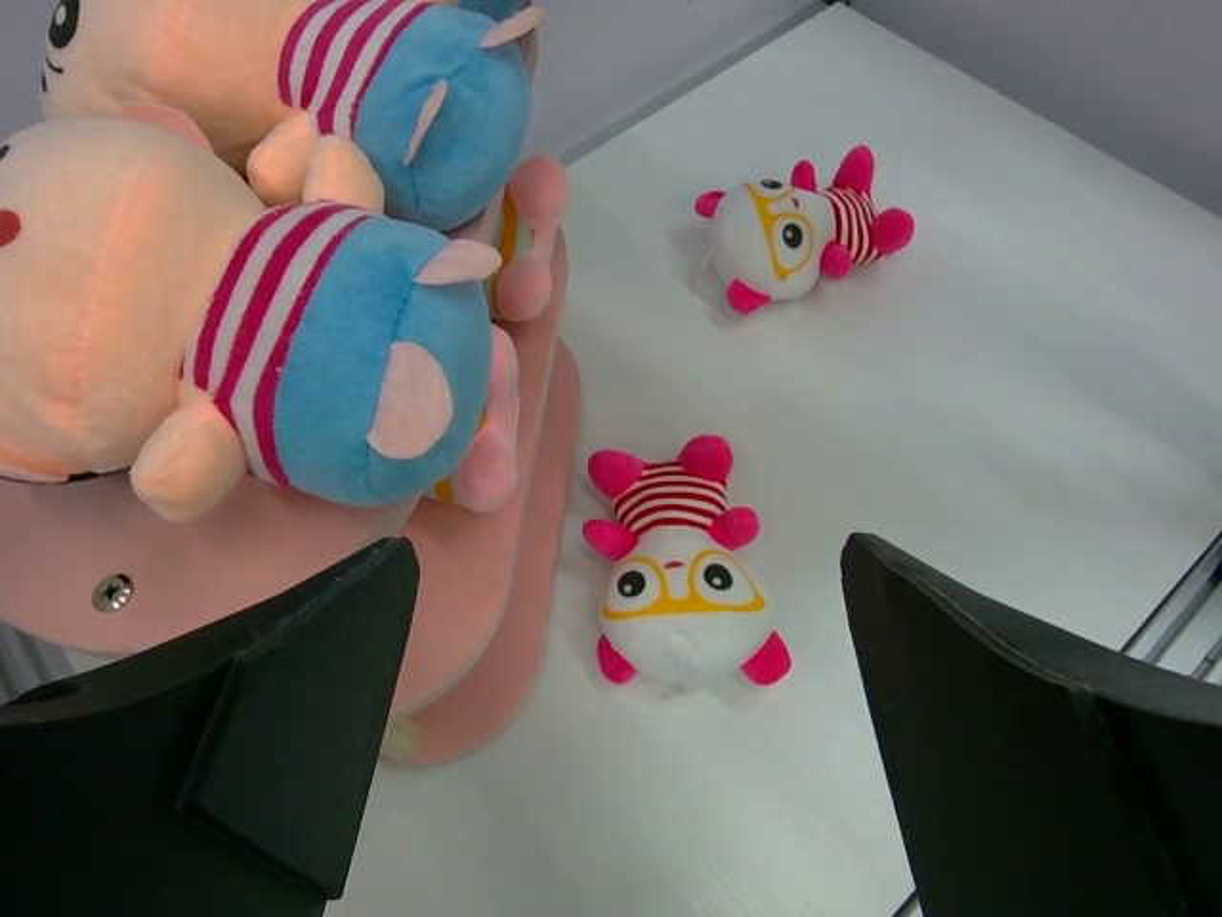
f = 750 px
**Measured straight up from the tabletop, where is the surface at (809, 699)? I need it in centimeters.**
approx. 0.0 cm

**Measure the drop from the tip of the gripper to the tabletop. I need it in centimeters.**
approx. 43.9 cm

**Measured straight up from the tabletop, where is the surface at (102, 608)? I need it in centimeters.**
approx. 35.7 cm

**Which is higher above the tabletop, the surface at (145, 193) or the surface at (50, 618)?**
the surface at (145, 193)

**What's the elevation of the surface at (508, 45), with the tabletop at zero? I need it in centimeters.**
approx. 40.9 cm

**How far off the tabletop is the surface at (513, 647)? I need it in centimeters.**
approx. 2.2 cm

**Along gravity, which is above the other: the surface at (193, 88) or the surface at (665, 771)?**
the surface at (193, 88)

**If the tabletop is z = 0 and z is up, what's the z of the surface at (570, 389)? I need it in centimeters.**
approx. 1.7 cm

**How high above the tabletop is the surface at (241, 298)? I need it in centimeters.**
approx. 42.8 cm

